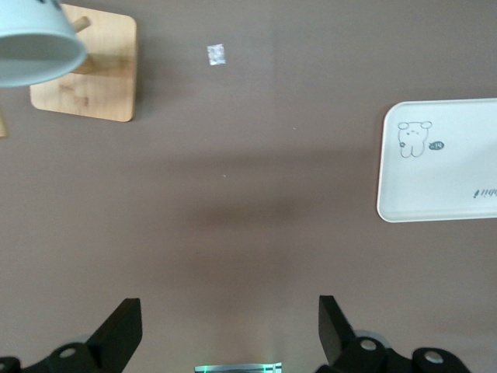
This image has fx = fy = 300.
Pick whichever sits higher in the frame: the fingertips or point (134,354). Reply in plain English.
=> In the frame, the fingertips appear higher than point (134,354).
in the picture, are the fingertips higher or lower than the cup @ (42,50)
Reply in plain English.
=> The fingertips are lower in the picture.
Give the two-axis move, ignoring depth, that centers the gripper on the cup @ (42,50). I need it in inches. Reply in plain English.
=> To face the cup @ (42,50) head-on, the hand should translate 7.1 inches left and 7.1 inches up.
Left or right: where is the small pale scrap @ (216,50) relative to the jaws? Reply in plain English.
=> In the photo, the small pale scrap @ (216,50) is found to the left of the gripper.
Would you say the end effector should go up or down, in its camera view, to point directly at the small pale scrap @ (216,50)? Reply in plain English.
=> To be aimed dead at the small pale scrap @ (216,50), I should move in my camera view up.
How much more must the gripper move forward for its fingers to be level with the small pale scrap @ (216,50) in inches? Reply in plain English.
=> Along the gripper's pointing direction, the small pale scrap @ (216,50) lies ahead of the fingertips by 13.1 inches.
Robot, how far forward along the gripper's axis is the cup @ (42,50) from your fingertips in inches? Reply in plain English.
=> For the fingertips to be even with the cup @ (42,50), the arm must advance 4.9 inches.
